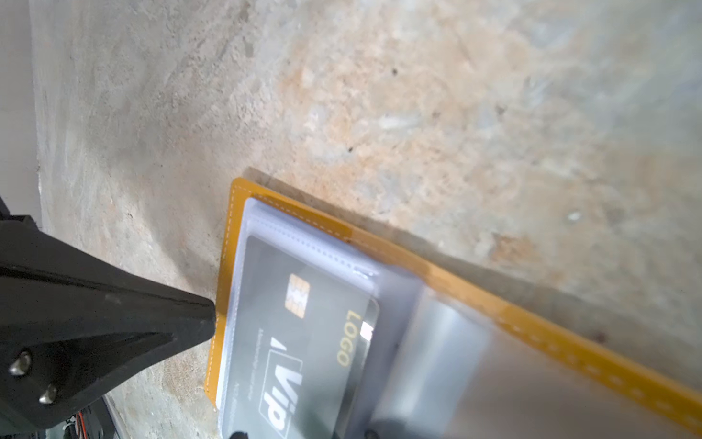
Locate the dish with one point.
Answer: no dish in view
Point to the dark grey credit card, then give the depth in centimetres.
Answer: <302, 354>, 9 cm
